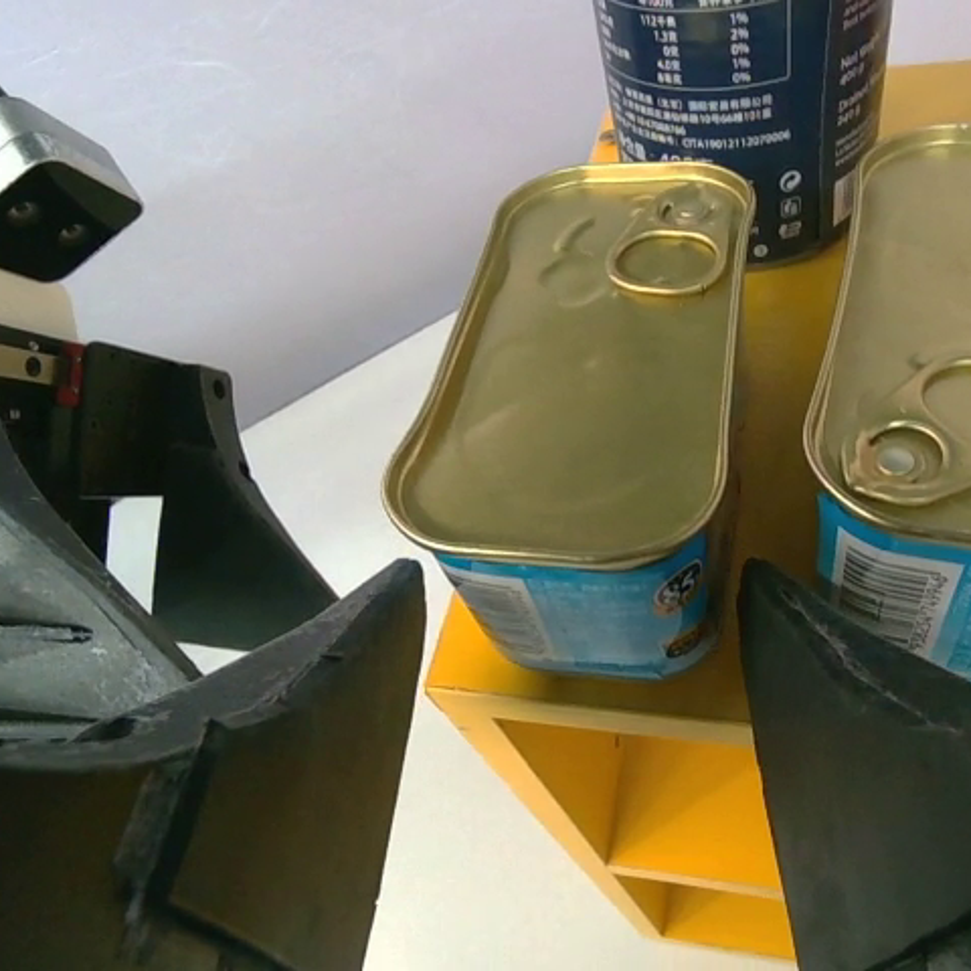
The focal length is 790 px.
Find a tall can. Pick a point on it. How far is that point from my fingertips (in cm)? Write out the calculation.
Where the fingertips would meet: at (581, 574), depth ≈ 14.9 cm
Tall can: at (761, 90), depth ≈ 17.9 cm
Ahead = object depth - fingertip depth = 17.9 - 14.9 = 3.0 cm
Right of the fingertips ≈ 4.1 cm
Down from the fingertips ≈ -10.7 cm
Straight-line distance = √(ahead² + right² + down²) = √(3.0² + 4.1² + (-10.7)²) = 11.8 cm
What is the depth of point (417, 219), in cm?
78.6
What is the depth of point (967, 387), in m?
0.124
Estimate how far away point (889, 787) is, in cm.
7.6
